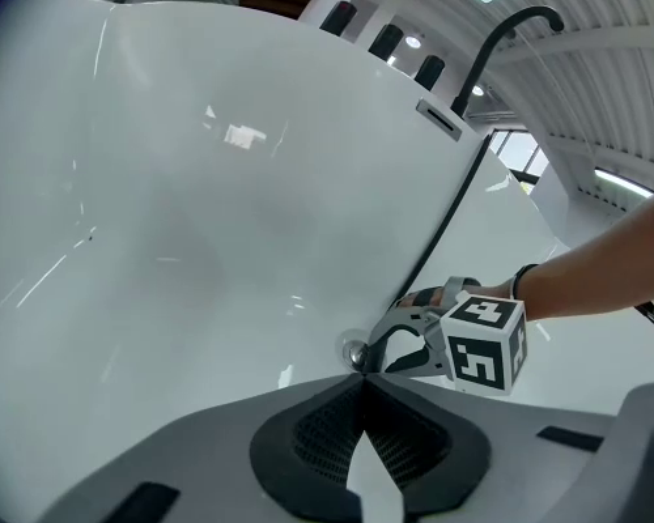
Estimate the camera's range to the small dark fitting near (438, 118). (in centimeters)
29.8 centimeters

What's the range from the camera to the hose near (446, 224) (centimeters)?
37.6 centimeters

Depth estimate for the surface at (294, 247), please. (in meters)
0.347 meters

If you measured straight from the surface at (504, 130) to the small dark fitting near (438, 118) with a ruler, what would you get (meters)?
9.454 meters

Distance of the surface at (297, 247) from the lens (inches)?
13.7 inches

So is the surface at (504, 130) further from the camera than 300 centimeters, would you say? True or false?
True

